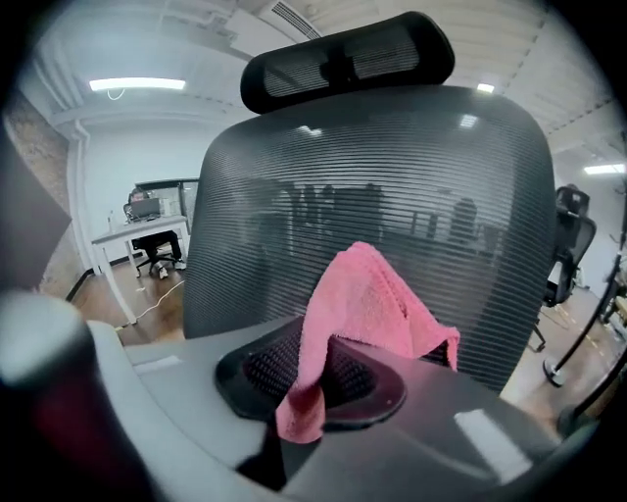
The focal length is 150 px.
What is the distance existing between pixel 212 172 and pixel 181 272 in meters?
2.04

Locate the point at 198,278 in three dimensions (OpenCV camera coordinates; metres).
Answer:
(-0.177, 0.048, 0.189)

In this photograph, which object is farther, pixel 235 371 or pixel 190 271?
pixel 190 271

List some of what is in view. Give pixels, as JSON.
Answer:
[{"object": "curved black mesh headrest", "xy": [348, 60]}, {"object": "crumpled pink terry cloth", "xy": [358, 299]}]

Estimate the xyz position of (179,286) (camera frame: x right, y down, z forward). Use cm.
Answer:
(-145.7, 42.4, 124.4)

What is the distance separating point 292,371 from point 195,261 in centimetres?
21.9

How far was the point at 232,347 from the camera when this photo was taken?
0.06 meters

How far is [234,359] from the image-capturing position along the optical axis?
0.162 ft

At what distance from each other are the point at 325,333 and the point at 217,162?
0.30 metres

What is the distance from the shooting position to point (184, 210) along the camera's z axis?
243.6 centimetres

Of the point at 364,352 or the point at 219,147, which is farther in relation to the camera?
the point at 219,147

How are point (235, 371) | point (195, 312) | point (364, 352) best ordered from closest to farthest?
point (235, 371)
point (364, 352)
point (195, 312)

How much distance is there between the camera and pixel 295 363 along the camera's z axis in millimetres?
81

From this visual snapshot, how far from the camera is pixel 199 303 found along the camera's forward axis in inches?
7.27

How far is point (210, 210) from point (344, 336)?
245mm

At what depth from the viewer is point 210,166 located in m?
0.22

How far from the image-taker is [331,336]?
85 mm

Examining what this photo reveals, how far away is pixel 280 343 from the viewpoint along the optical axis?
7.0 cm
